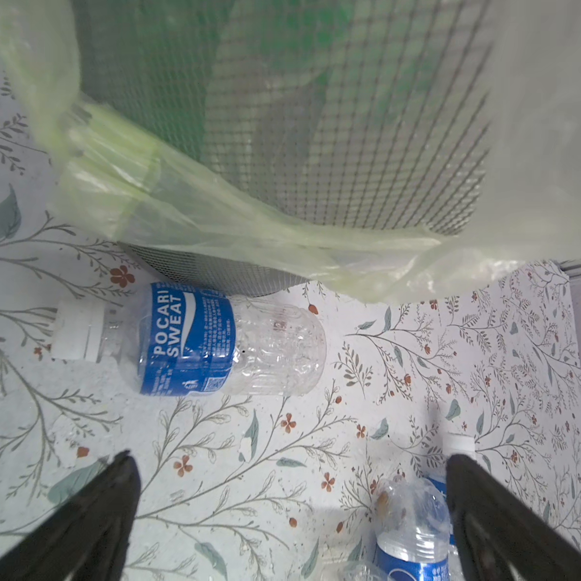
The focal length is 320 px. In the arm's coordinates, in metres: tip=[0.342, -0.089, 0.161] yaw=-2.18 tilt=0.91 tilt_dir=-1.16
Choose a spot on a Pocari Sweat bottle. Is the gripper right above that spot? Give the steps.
Pocari Sweat bottle: at (457, 442)
Spot straight below the gripper: (173, 422)
Gap right in the image ≈ 0.262 m
Gap up in the image ≈ -0.031 m
Image right, in the arm's axes = (cos(yaw), sin(yaw)) = (cos(-2.18), sin(-2.18)) = (-0.572, -0.820)
Image up, in the arm's axes = (-sin(yaw), cos(yaw)) = (0.820, -0.572)
Move = gap right × image right + gap up × image up = 0.262 × (-0.572, -0.820) + (-0.031) × (0.820, -0.572) = (-0.175, -0.197) m
New position = tip + move = (0.342, -0.089) + (-0.175, -0.197) = (0.167, -0.286) m
Length of the move = √((-0.175)² + (-0.197)²) = 0.264 m
Lined up (within 0.02 m)? 0.264 ≥ 0.02, so no
